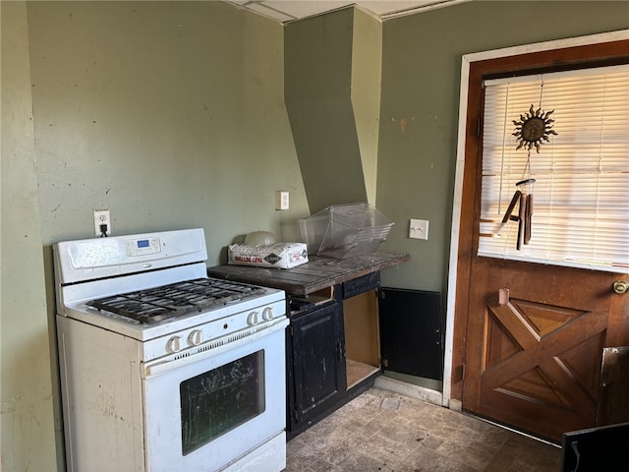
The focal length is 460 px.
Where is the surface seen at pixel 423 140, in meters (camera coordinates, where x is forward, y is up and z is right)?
(2.70, 0.57, 0.64)

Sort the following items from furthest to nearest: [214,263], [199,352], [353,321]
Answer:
[353,321], [214,263], [199,352]

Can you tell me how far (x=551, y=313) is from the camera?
2.37m

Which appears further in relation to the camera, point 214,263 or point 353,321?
point 353,321

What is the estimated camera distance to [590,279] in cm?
223

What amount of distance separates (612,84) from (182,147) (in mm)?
2054

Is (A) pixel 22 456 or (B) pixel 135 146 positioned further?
(B) pixel 135 146

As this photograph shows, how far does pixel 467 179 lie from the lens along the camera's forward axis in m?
2.53

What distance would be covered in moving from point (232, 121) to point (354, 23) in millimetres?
866

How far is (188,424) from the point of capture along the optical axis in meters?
1.72

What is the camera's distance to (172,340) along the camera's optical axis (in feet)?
5.19

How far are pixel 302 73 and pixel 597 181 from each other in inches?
66.3

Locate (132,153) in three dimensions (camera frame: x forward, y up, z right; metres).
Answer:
(2.07, 0.37, -0.83)

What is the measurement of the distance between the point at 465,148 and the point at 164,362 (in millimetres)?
1895

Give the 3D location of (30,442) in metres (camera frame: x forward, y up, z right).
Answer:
(1.76, -0.80, -1.10)

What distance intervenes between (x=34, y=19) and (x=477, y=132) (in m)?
2.09

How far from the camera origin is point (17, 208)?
5.49ft

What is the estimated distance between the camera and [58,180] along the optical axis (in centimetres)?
182

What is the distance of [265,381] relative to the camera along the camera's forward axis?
200cm

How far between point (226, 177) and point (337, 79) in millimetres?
848

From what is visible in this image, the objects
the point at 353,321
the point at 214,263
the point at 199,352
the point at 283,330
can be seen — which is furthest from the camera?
the point at 353,321

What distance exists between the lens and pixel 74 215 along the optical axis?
6.17 feet

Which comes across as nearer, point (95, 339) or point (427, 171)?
point (95, 339)
